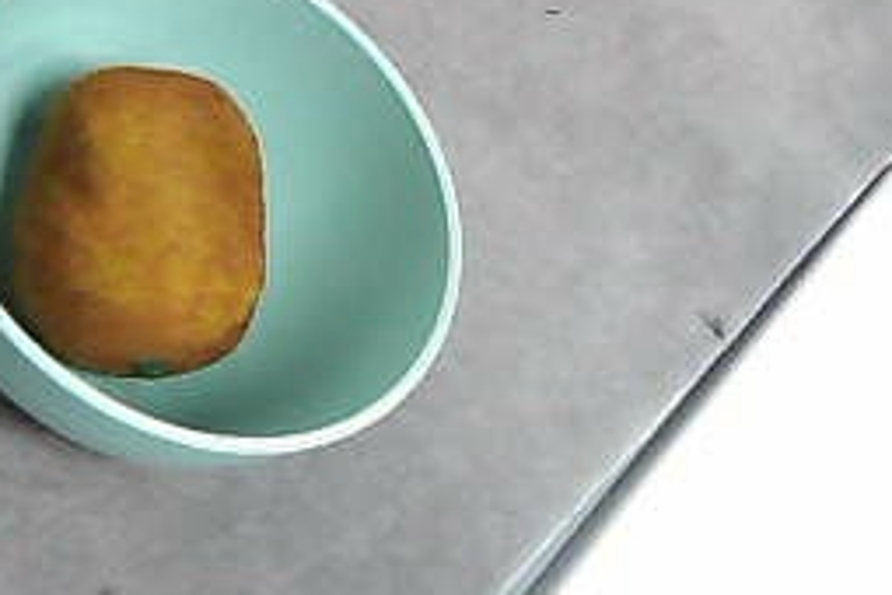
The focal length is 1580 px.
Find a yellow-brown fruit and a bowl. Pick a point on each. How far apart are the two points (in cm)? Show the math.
Yellow-brown fruit: pixel (138, 215), depth ~ 32.4 cm
Bowl: pixel (386, 229), depth ~ 36.5 cm
Gap across the image ~ 5.2 cm
Depth gap = 36.5 - 32.4 = 4.1 cm
Straight-line distance = sqrt(gap across the image**2 + depth gap**2) = sqrt(5.2**2 + 4.1**2) = 6.6 cm
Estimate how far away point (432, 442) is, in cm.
39.7
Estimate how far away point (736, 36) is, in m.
0.52
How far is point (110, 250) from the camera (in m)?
0.32
